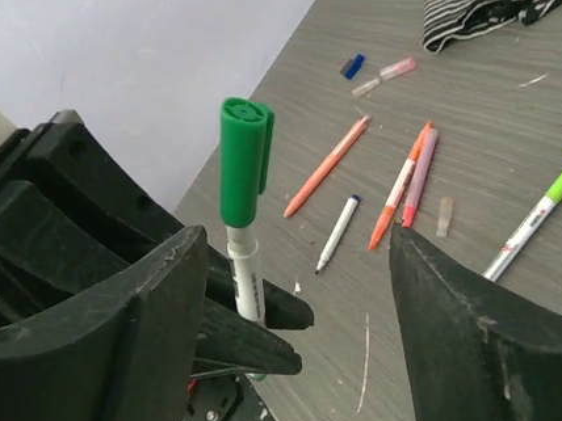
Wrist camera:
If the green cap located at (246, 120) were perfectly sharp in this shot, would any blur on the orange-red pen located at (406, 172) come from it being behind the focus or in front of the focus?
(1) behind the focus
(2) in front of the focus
1
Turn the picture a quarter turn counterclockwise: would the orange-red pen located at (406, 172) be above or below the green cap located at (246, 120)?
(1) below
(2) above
2
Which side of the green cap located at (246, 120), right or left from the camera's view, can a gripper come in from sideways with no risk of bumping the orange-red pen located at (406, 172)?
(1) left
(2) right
1
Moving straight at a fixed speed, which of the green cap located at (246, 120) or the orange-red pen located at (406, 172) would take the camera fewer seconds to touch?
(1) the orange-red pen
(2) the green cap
2
